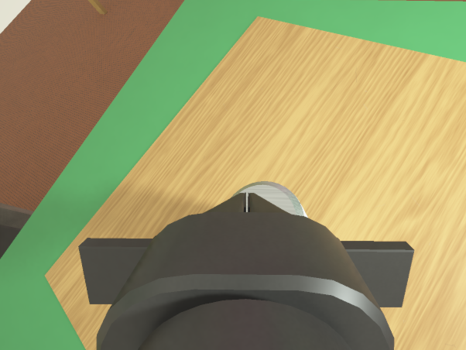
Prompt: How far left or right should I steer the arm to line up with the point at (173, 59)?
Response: left: 135 mm

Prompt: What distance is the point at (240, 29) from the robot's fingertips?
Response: 398 mm

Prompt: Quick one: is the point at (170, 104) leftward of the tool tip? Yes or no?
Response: yes

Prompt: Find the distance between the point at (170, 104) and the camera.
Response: 428 mm

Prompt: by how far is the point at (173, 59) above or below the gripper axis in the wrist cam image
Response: up: 109 mm

